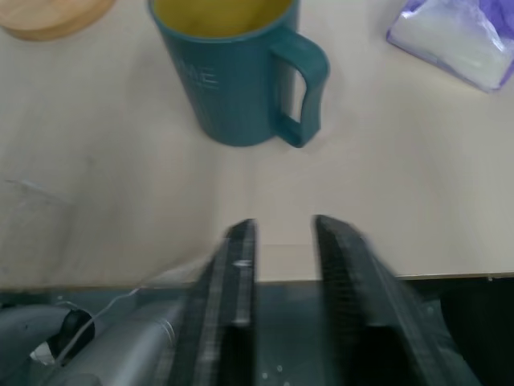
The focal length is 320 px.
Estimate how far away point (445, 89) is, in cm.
22.4
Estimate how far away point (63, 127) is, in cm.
24.8
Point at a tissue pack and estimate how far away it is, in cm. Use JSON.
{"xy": [464, 36], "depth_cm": 22.1}
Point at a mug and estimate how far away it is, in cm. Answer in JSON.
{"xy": [236, 56], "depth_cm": 15.5}
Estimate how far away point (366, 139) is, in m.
0.216
